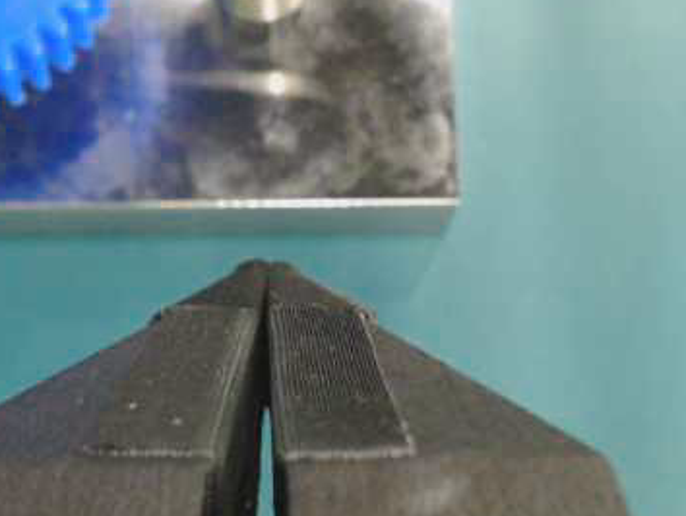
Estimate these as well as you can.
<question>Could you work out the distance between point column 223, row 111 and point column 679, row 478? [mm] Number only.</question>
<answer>135</answer>
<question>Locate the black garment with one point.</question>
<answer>Not in view.</answer>
